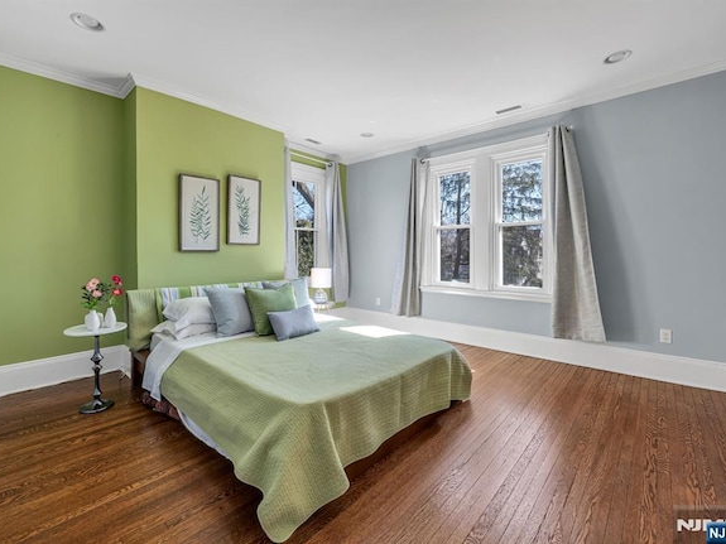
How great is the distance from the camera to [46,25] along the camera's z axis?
90.7 inches

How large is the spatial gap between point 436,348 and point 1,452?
2830mm

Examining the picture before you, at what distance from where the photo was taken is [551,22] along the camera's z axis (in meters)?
2.39

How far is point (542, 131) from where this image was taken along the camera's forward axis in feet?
12.8

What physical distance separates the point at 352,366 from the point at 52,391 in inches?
105

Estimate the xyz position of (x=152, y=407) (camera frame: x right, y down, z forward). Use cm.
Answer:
(-164, 105, 259)

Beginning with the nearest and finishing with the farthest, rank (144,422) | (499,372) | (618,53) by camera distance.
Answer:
(144,422) → (618,53) → (499,372)

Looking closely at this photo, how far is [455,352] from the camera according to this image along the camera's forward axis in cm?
272

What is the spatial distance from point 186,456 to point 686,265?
14.1ft

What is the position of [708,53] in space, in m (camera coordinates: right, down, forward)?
(2.75, -1.75, 2.84)

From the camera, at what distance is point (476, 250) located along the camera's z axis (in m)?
4.43

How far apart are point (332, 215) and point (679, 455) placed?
4.46 meters

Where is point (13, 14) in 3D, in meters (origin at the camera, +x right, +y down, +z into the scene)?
(-2.33, -1.72, 2.18)

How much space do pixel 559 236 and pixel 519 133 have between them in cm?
134

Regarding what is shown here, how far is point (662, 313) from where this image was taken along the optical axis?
3.31 m

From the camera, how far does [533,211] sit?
13.3 feet

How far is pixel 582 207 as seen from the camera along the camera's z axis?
354 centimetres

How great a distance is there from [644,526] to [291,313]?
2.47 metres

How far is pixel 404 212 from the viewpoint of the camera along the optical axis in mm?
5067

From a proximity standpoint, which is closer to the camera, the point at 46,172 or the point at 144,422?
the point at 144,422

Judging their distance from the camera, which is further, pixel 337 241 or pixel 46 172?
pixel 337 241

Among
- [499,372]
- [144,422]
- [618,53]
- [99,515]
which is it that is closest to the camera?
[99,515]

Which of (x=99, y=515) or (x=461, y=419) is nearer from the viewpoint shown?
(x=99, y=515)
